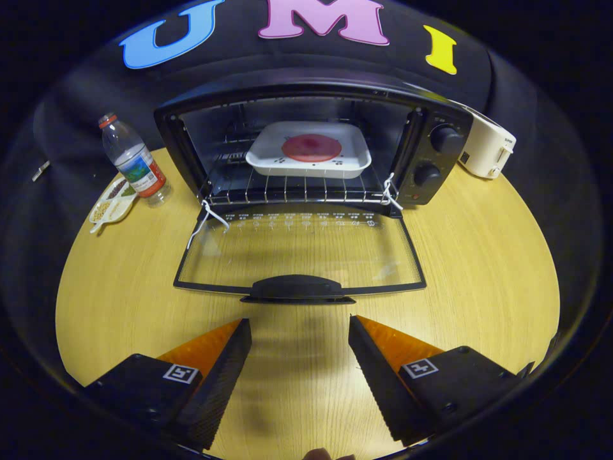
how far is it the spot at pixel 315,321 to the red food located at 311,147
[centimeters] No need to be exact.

Roughly 24 cm in a straight line.

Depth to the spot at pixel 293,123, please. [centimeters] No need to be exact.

Roughly 30 cm.

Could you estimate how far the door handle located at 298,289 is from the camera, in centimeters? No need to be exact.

I'd say 20 cm.

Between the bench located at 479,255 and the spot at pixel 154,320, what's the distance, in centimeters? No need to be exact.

Close to 49 cm.

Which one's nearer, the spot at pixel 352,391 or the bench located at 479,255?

That would be the spot at pixel 352,391.

